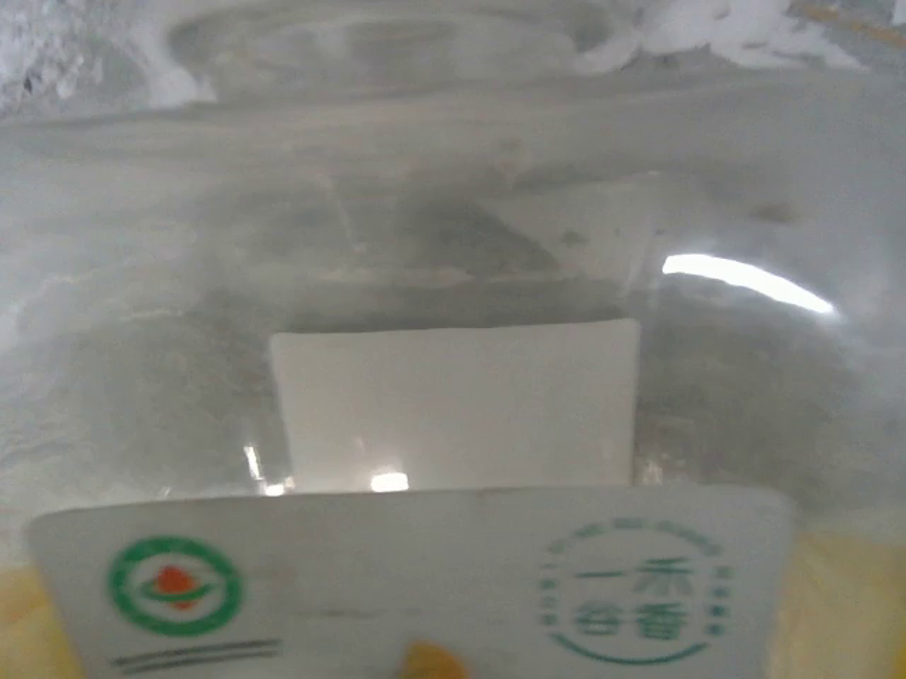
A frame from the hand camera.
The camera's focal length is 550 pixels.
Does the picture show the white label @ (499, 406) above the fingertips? Yes.
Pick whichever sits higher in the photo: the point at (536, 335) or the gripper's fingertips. The point at (536, 335).
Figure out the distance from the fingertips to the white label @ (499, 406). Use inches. 1.0 inches.
